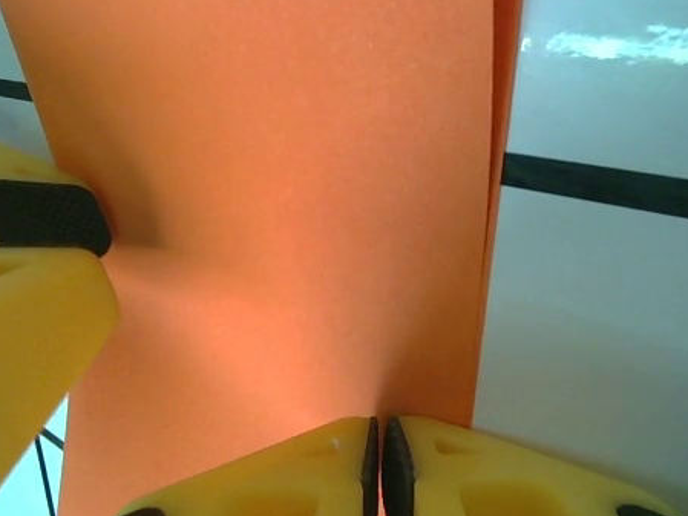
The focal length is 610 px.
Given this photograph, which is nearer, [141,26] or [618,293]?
[618,293]

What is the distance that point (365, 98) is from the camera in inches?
3.02

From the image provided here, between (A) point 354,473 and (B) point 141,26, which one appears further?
(B) point 141,26

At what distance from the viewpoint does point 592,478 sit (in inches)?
2.68

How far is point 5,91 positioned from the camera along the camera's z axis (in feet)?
0.45

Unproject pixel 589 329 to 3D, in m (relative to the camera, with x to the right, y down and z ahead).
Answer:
(0.029, 0.008, 0.069)

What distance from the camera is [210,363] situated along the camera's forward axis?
0.12m

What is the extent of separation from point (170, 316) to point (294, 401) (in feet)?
0.11

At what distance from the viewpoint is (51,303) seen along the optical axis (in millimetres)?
95

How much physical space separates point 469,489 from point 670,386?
2.5 centimetres

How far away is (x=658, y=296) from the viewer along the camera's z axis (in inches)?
2.49

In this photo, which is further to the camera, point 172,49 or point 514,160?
point 172,49

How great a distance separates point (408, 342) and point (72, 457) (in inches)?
4.94

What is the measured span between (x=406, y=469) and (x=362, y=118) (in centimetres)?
4.4

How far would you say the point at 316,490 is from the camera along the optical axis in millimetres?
70

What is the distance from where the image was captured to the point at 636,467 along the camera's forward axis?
0.233 ft

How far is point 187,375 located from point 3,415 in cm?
3.8

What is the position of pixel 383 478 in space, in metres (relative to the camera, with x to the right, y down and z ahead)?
(0.006, 0.033, 0.093)

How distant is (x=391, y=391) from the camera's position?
91 mm

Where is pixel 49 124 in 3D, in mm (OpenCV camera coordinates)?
(-61, -28, 126)

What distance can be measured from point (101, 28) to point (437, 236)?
71 mm
